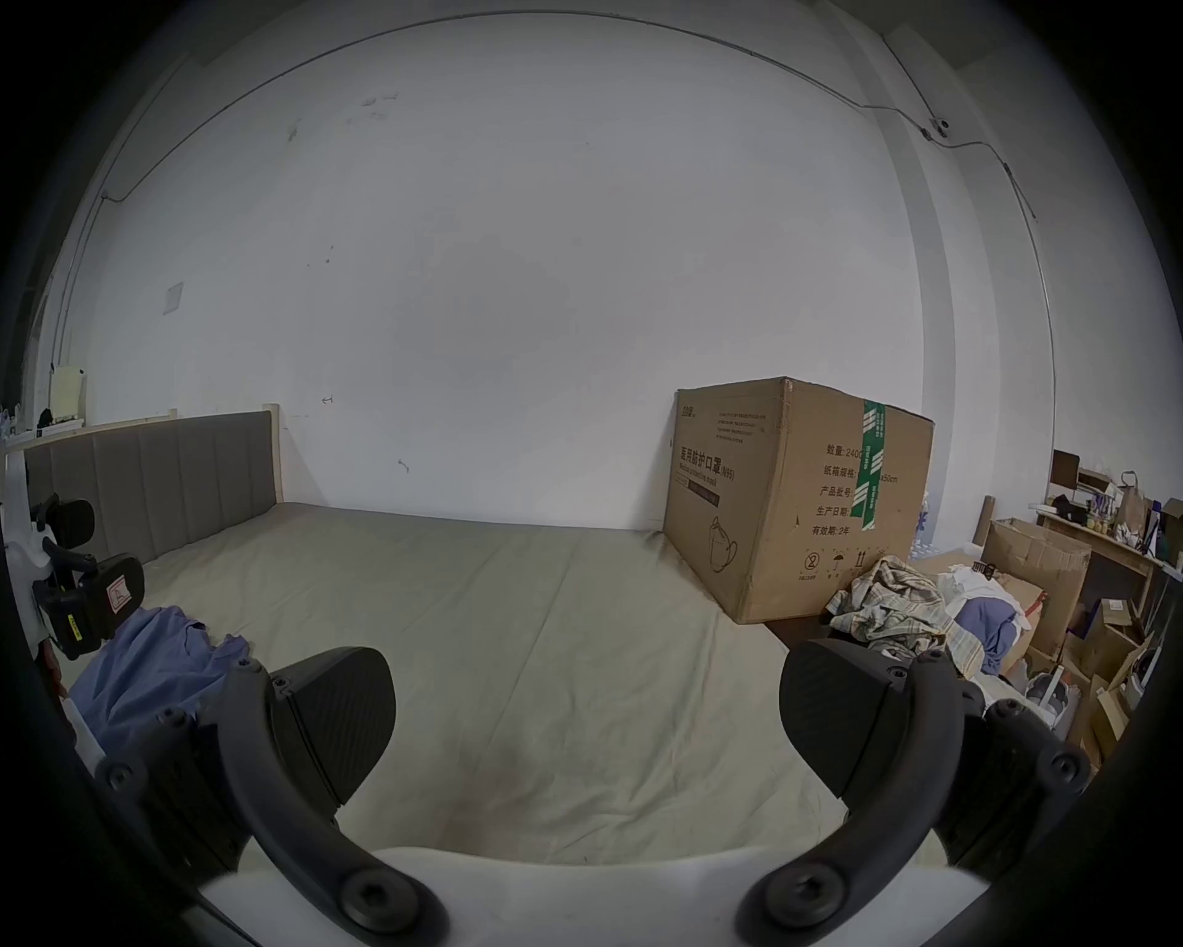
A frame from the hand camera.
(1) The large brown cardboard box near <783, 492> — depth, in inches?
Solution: About 23.6 in.
